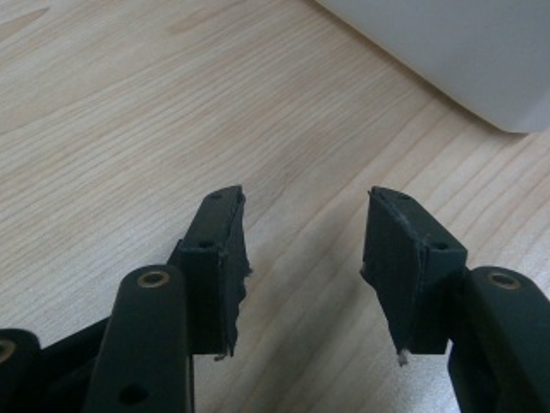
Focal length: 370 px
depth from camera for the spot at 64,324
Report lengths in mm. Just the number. 112
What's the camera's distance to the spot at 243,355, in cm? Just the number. 10.7
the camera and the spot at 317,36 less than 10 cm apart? No.
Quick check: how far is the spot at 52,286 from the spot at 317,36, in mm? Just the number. 138
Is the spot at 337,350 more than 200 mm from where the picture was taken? No.
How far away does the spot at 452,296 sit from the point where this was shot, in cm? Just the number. 7.2
